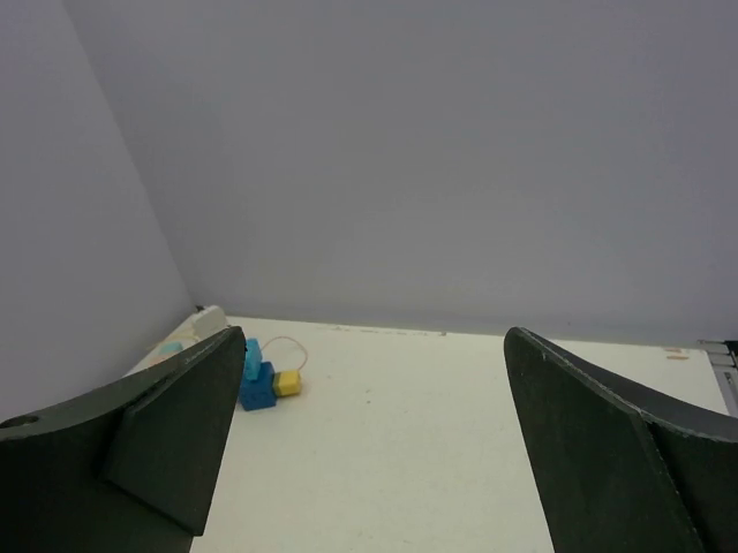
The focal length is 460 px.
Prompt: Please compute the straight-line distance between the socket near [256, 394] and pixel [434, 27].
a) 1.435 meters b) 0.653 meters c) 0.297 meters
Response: b

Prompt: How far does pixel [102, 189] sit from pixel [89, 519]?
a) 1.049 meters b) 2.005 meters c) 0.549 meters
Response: a

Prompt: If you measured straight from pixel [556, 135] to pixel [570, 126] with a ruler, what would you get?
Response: 0.022 meters.

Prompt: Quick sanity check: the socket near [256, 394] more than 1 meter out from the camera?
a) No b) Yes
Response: a

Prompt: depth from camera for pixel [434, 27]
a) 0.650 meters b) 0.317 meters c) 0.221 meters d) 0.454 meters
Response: a

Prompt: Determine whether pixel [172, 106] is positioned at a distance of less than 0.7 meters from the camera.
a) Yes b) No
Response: b

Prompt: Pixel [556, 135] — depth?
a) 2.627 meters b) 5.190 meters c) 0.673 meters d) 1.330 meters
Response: c

